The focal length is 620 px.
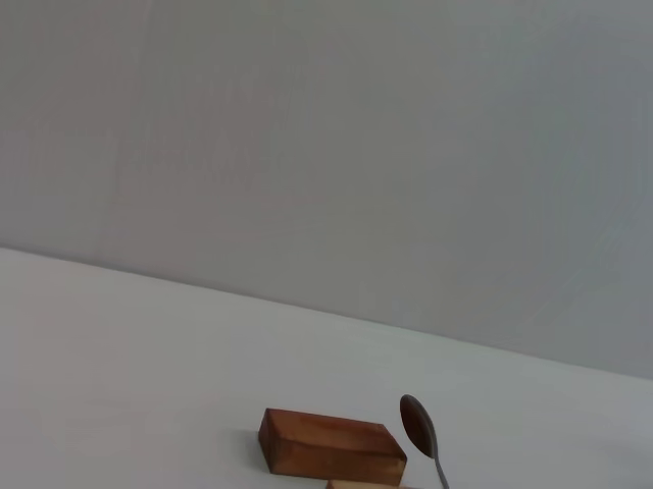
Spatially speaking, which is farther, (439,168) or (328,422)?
(439,168)

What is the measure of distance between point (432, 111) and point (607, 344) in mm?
310

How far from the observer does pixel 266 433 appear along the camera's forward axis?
27.2 cm

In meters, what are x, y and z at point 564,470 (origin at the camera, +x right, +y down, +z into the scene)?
(0.139, 0.127, 0.357)

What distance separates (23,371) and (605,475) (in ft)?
1.059

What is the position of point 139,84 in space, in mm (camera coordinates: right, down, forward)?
(-129, -117, 449)

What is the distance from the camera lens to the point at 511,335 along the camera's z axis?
0.597 metres

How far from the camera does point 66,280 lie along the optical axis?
1.409 ft

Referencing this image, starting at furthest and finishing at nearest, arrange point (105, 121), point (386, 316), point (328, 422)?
point (386, 316), point (105, 121), point (328, 422)

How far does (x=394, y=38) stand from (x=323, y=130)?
0.089 m

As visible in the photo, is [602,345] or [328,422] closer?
[328,422]

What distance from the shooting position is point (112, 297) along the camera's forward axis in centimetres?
42.1

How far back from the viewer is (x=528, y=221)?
56.3cm

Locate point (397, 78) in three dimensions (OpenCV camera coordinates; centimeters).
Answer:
(6.1, -13.3, 49.3)

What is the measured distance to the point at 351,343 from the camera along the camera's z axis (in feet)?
1.563

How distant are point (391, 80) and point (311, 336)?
210mm

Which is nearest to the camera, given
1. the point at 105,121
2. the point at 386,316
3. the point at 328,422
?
the point at 328,422

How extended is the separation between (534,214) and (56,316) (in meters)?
0.404

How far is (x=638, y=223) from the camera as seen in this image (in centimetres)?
59.2

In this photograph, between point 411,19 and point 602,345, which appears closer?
point 411,19

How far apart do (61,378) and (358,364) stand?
206 mm

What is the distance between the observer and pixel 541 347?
0.609 meters

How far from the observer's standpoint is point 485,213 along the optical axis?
1.803 feet
